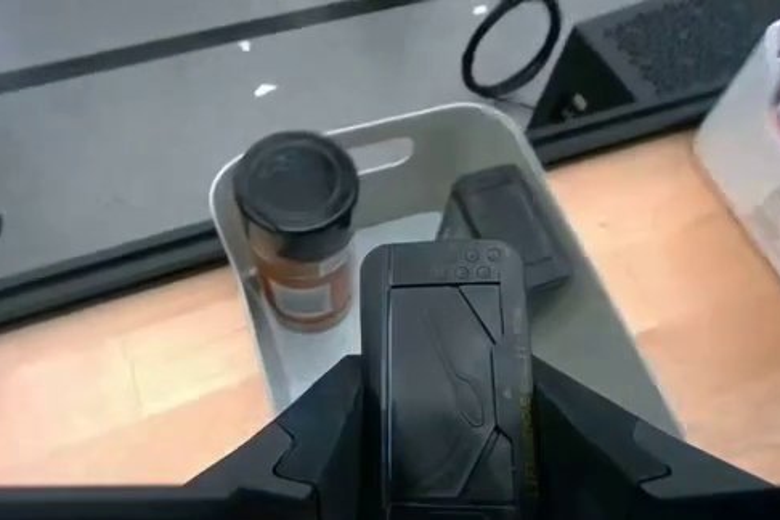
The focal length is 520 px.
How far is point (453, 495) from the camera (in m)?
0.080
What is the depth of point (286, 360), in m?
0.262
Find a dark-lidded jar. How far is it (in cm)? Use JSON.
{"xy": [294, 178], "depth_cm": 18.0}
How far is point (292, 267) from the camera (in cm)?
19.7
